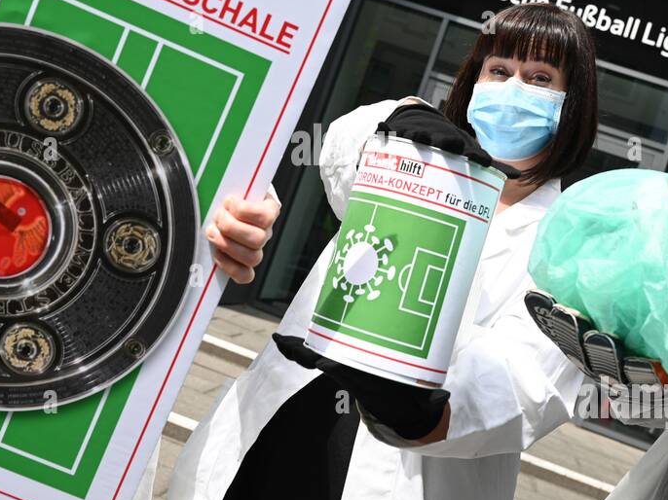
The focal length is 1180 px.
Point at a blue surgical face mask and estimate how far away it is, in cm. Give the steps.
Location: (513, 118)
Edges: (466, 117), (558, 118)
Size in the image = √((558 − 466)² + (118 − 117)²) = 92 px
True size ≈ 13.1 cm
Distance from the camera = focal length × true size ÷ size in the image = 1180 × 13.1 ÷ 92 = 168.0 cm
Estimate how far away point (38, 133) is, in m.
1.310
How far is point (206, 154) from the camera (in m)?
1.330
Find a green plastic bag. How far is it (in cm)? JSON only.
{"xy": [635, 273], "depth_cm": 116.1}
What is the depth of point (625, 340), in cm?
119.3
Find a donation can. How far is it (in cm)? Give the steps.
Location: (403, 260)
Edges: (370, 371), (436, 151)
Size in the image = √((436 − 370)² + (371 − 151)²) = 230 px
True size ≈ 24.1 cm
Distance from the camera = focal length × true size ÷ size in the image = 1180 × 24.1 ÷ 230 = 123.6 cm
